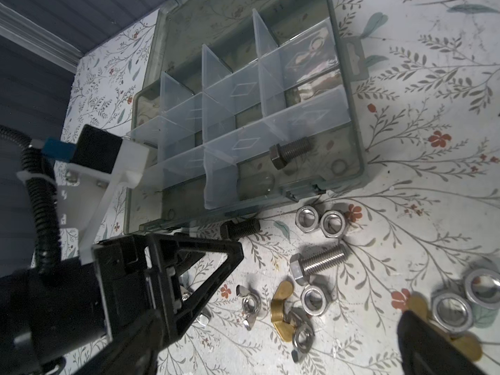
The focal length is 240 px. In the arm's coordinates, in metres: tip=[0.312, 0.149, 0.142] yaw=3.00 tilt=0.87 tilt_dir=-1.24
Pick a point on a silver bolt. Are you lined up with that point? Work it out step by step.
Silver bolt: pixel (321, 261)
Going straight down, the gripper lands at: (349, 288)
Offset right in the image ≈ -0.019 m
Offset up in the image ≈ 0.021 m
Image right, in the arm's axes = (cos(yaw), sin(yaw)) = (cos(3.00), sin(3.00)) = (-0.990, 0.141)
Image up, in the arm's axes = (-sin(yaw), cos(yaw)) = (-0.141, -0.990)
Move = offset right × image right + offset up × image up = -0.019 × (-0.990, 0.141) + 0.021 × (-0.141, -0.990) = (0.016, -0.023) m
Target = tip + move = (0.312, 0.149) + (0.016, -0.023) = (0.328, 0.126) m
Distance to move = √(0.016² + (-0.023)²) = 0.028 m
Lined up (within 0.02 m)? 0.028 ≥ 0.02, so no
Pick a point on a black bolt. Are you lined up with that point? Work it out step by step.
Black bolt: pixel (232, 230)
Going straight down, the gripper lands at: (349, 288)
Offset right in the image ≈ -0.116 m
Offset up in the image ≈ 0.051 m
Image right, in the arm's axes = (cos(yaw), sin(yaw)) = (cos(3.00), sin(3.00)) = (-0.990, 0.141)
Image up, in the arm's axes = (-sin(yaw), cos(yaw)) = (-0.141, -0.990)
Move = offset right × image right + offset up × image up = -0.116 × (-0.990, 0.141) + 0.051 × (-0.141, -0.990) = (0.108, -0.067) m
Target = tip + move = (0.312, 0.149) + (0.108, -0.067) = (0.420, 0.082) m
Distance to move = √(0.108² + (-0.067)²) = 0.127 m
Lined up (within 0.02 m)? 0.127 ≥ 0.02, so no
